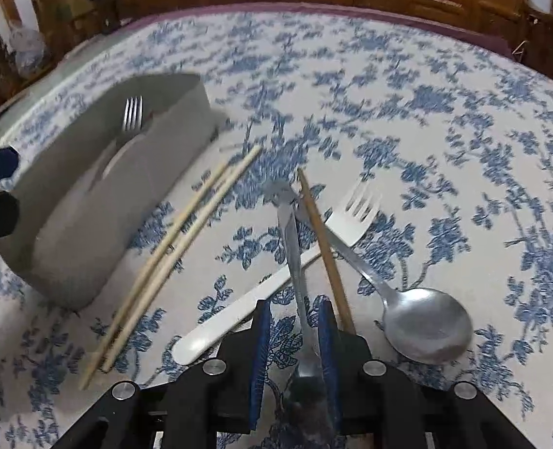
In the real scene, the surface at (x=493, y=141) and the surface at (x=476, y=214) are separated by 10.7 cm, point to point.
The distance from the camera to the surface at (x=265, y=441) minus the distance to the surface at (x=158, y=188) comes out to -9.4 cm.
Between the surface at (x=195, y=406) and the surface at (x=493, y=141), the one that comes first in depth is the surface at (x=195, y=406).
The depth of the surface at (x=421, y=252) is 16.6 cm.
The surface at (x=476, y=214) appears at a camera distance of 17.7 cm.
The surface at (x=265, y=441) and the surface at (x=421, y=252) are 13.8 cm apart.
